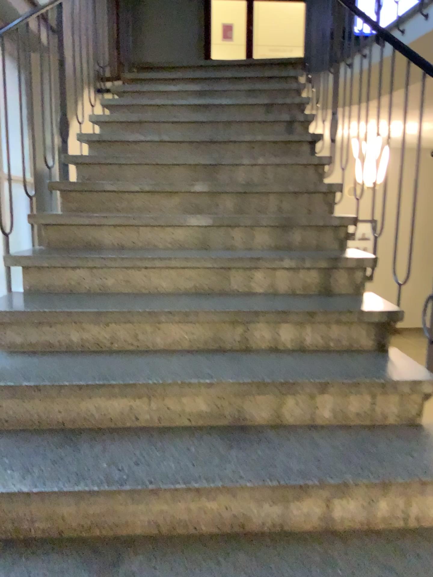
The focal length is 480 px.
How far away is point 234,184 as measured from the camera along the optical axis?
2746 mm

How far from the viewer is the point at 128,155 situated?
2967 mm

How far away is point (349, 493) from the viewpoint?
129 cm

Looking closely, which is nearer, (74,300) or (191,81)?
(74,300)

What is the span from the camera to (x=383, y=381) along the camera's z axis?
1559 mm

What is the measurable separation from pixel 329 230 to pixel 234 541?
5.07 ft

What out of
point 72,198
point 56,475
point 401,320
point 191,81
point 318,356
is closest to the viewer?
point 56,475

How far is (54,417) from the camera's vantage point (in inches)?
60.8

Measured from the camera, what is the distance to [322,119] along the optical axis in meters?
3.07

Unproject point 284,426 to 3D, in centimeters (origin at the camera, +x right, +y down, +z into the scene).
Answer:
(23, 48, 159)

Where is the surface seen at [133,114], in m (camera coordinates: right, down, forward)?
(-0.60, -1.22, 3.46)

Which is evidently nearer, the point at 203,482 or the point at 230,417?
the point at 203,482

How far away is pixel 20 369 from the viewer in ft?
5.27

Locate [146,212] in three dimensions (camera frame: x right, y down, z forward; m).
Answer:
(-0.36, -0.37, 2.52)

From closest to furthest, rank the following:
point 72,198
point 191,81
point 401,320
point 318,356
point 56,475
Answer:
point 56,475 → point 318,356 → point 401,320 → point 72,198 → point 191,81

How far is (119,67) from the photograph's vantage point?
4426 millimetres

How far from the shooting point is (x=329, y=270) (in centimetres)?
207

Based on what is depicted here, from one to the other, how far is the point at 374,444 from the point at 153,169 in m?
2.02

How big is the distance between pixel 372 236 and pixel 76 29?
93.5 inches

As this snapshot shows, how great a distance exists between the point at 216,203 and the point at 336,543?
178cm

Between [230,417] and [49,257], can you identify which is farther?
[49,257]

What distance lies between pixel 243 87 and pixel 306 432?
128 inches

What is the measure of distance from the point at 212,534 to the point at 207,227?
1.47 m
